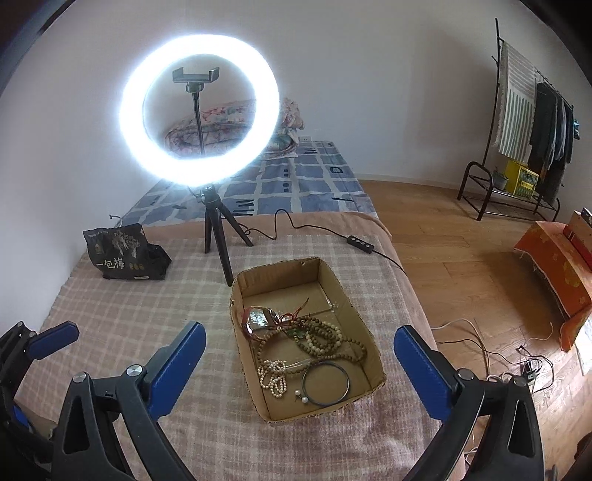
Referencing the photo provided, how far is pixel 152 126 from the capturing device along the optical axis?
34.33 inches

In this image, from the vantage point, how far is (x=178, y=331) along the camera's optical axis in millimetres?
366

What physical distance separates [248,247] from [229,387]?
33.8 centimetres

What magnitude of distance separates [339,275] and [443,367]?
40.5cm

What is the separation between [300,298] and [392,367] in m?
0.21

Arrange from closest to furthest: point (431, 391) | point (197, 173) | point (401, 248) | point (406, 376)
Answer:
point (431, 391), point (406, 376), point (197, 173), point (401, 248)

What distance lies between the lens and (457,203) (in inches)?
57.36

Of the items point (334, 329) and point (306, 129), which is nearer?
point (334, 329)

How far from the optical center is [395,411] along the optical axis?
0.26 metres

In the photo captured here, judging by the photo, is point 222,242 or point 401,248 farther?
point 401,248

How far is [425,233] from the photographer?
1145 mm

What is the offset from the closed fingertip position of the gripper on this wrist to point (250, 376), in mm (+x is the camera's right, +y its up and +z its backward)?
(-64, -123, -141)

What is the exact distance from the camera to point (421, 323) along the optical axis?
1.257ft

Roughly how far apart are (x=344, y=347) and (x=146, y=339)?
0.36 meters

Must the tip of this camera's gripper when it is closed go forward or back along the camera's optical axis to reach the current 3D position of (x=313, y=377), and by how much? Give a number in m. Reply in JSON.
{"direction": "forward", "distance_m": 0.173}

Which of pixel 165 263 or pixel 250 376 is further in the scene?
pixel 165 263

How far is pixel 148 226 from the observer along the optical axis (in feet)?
2.17

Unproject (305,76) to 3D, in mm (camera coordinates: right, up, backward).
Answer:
(55, 1209, -1173)

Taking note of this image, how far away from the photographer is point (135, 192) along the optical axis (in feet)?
2.76

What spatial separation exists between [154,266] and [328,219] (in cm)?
46.5

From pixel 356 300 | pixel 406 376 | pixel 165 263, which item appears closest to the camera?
pixel 406 376

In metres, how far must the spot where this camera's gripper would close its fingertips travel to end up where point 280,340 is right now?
0.25

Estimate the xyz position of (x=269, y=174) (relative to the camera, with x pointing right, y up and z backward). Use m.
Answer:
(-0.123, 0.370, -0.962)

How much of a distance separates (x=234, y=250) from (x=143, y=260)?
8.90 inches

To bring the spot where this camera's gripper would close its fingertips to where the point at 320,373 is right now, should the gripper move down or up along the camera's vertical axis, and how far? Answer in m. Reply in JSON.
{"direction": "down", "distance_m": 0.138}

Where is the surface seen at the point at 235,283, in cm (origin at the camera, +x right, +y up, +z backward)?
(-10.6, -4.4, -37.6)

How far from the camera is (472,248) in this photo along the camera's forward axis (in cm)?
104.6
